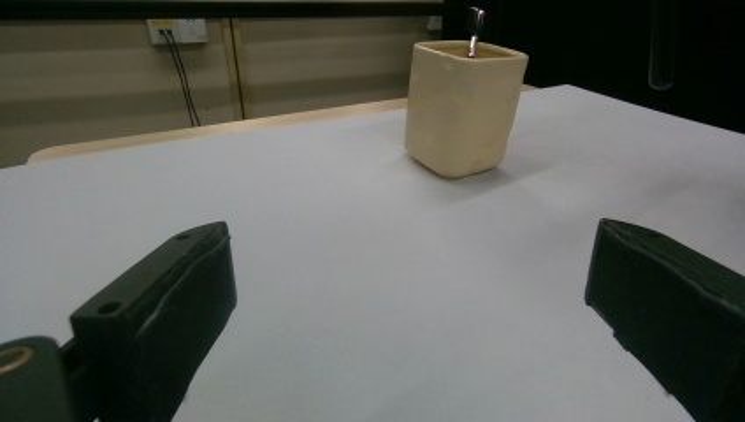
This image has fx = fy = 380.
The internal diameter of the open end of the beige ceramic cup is 0.083 m.
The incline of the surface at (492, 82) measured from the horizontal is 87°.
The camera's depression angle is 33°.
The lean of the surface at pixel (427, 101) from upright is 0°.
